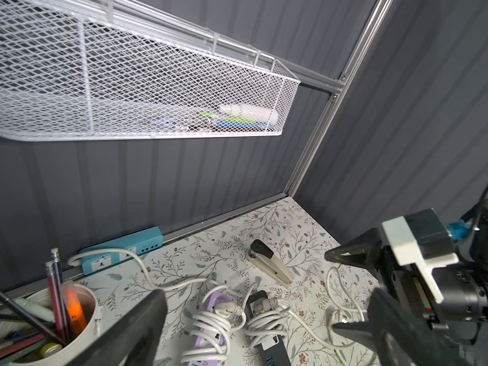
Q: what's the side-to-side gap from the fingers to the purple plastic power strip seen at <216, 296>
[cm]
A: Left: 10.2 cm
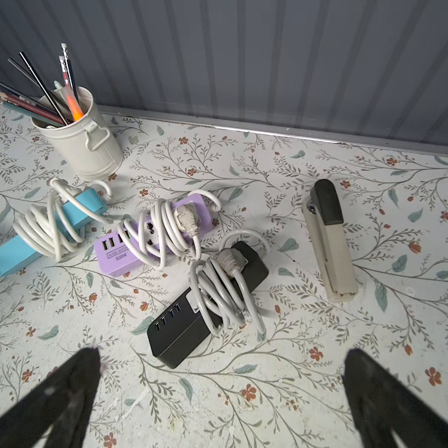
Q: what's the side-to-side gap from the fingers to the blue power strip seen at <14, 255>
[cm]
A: Left: 28.1 cm
